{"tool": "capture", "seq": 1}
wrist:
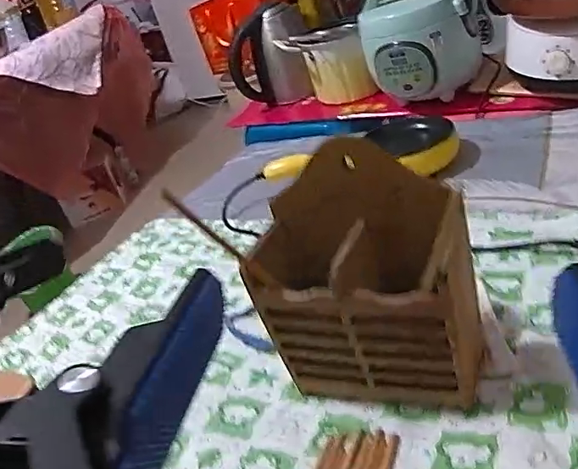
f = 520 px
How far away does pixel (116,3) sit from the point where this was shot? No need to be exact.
9 ft
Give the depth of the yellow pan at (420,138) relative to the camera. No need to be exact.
2 ft
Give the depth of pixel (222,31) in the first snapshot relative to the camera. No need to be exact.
7 ft
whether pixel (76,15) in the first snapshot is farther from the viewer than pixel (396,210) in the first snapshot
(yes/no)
Yes
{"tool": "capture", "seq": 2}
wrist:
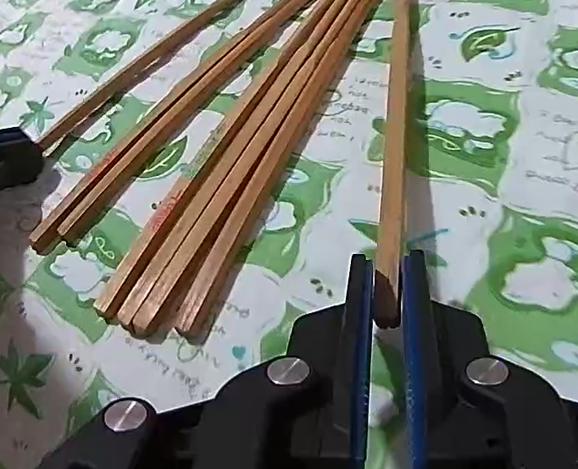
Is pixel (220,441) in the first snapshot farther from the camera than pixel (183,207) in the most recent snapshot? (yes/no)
Yes
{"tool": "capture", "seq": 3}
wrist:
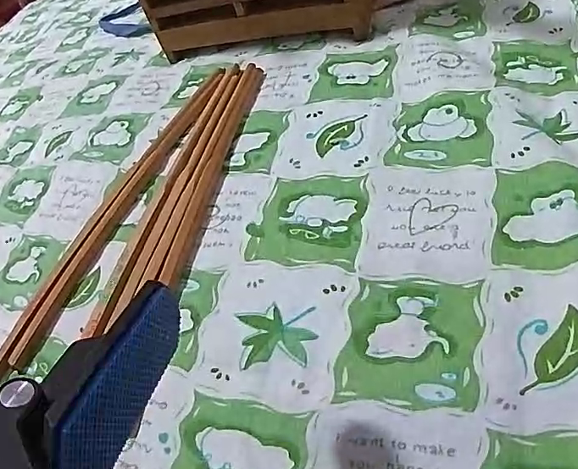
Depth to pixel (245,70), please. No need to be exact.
1 ft
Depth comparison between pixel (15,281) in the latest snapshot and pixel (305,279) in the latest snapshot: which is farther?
Pixel (15,281) in the latest snapshot
